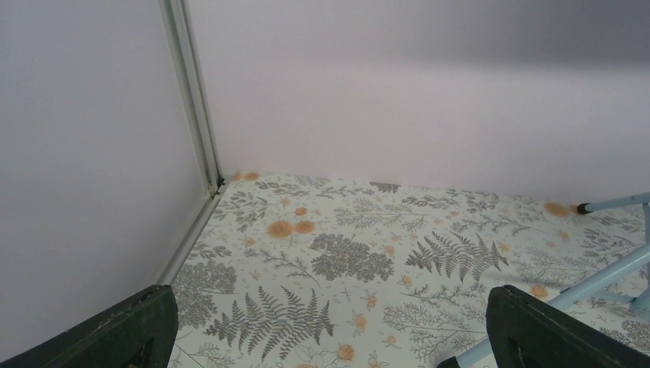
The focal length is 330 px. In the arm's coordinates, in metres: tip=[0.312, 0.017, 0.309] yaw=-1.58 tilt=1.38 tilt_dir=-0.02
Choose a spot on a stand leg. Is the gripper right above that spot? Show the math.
Stand leg: at (606, 276)
Spot straight below the gripper: below the image
Offset right in the image ≈ 0.259 m
Offset up in the image ≈ 0.139 m
Image right, in the arm's axes = (cos(yaw), sin(yaw)) = (cos(-1.58), sin(-1.58)) = (-0.009, -1.000)
Image up, in the arm's axes = (-sin(yaw), cos(yaw)) = (1.000, -0.009)
Move = offset right × image right + offset up × image up = 0.259 × (-0.009, -1.000) + 0.139 × (1.000, -0.009) = (0.137, -0.260) m
Goal = tip + move = (0.312, 0.017) + (0.137, -0.260) = (0.449, -0.243) m
Distance to move = √(0.137² + (-0.260)²) = 0.294 m
Lined up (within 0.02 m)? 0.294 ≥ 0.02, so no
